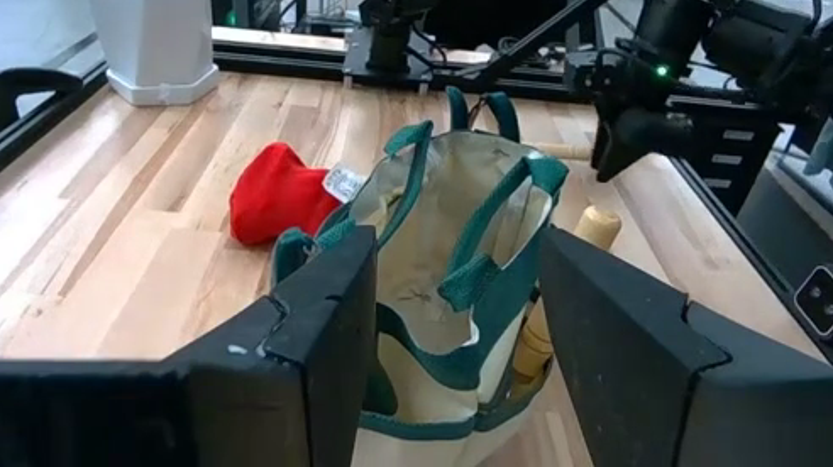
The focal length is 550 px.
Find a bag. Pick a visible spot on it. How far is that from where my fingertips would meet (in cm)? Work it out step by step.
Where the fingertips would meet: at (460, 263), depth ≈ 11.0 cm
Bag: at (452, 288), depth ≈ 23.7 cm
Forward = object depth − fingertip depth = 23.7 − 11.0 = 12.7 cm
Right of the fingertips ≈ 0.8 cm
Down from the fingertips ≈ 3.3 cm
Distance = √(forward² + right² + down²) = √(12.7² + 0.8² + 3.3²) = 13.1 cm
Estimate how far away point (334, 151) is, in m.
0.625
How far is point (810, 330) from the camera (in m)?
0.441
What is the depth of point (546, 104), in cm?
80.3
